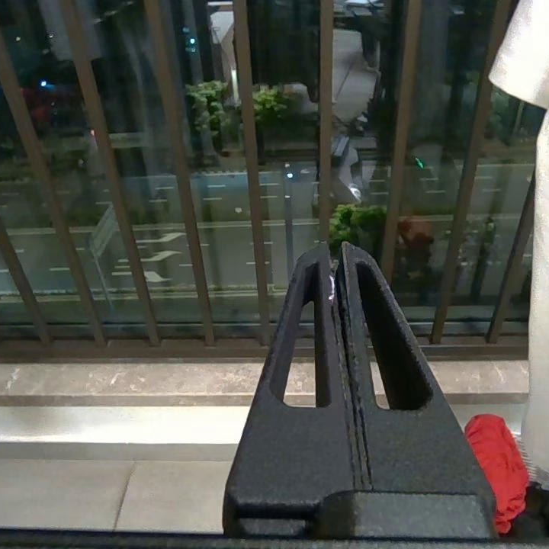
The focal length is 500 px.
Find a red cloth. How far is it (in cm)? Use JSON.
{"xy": [490, 439], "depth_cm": 85.6}
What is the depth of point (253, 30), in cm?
79.6
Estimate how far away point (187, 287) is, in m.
1.14
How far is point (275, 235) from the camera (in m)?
1.05
